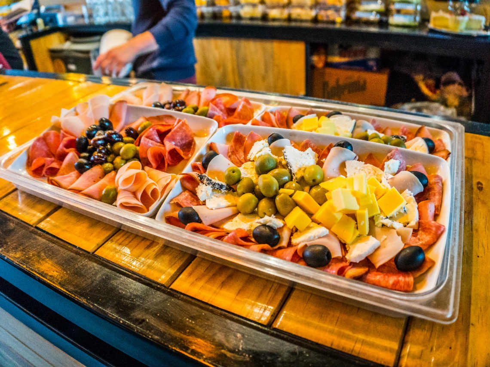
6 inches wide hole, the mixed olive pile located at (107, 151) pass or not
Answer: Yes.
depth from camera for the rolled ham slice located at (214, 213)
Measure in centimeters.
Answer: 49 centimeters.
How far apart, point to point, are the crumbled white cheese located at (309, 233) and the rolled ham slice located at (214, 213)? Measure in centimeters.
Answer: 10 centimeters.
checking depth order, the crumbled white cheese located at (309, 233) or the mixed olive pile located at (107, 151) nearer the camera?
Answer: The crumbled white cheese.
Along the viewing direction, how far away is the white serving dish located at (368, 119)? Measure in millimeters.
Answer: 605 millimeters.
